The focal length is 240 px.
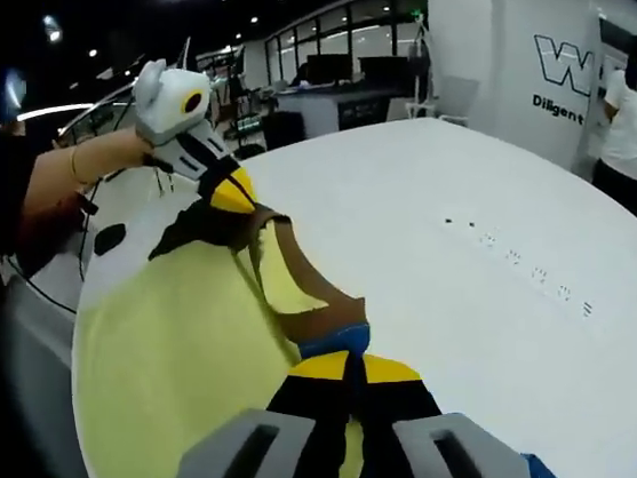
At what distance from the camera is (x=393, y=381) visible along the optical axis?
2.98 inches

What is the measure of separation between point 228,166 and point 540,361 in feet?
1.211

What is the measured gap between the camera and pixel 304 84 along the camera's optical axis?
7.182ft

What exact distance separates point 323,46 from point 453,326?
5068 mm

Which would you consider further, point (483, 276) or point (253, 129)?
point (253, 129)

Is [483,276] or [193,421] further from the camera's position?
[483,276]

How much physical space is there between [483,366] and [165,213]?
1.827 feet

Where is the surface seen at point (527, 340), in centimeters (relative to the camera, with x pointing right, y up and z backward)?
(18.8, -9.5, -14.4)

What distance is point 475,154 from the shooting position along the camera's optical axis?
1.589 feet

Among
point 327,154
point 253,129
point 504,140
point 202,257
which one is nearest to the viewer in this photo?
point 202,257

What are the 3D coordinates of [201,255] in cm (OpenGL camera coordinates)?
(-15.7, -2.1, -29.6)

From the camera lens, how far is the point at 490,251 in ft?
0.782

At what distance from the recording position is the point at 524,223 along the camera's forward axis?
266 mm

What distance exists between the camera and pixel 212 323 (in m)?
0.214

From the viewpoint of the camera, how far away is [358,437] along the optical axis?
0.121m

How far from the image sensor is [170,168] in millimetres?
213

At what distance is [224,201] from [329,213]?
0.155m

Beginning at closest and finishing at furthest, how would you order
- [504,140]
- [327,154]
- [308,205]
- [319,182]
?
[308,205]
[319,182]
[327,154]
[504,140]

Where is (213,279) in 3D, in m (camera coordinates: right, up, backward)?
(-0.124, -0.046, -0.261)

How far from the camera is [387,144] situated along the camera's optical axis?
0.554 metres

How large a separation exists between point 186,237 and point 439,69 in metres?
2.404

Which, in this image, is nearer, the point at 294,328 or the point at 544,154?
the point at 294,328

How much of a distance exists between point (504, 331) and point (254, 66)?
22.257 feet
